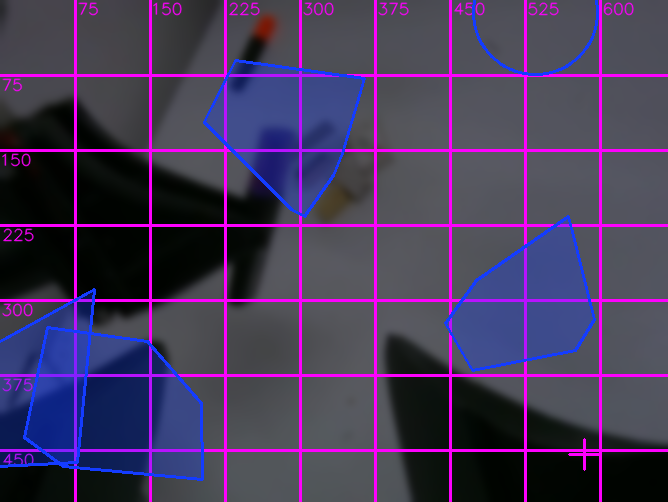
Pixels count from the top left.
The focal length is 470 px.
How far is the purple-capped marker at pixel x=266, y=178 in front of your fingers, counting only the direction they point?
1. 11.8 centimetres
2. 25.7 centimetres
1. 11.8 centimetres
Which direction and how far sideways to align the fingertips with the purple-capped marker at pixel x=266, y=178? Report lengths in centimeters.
Left by 0.7 centimetres
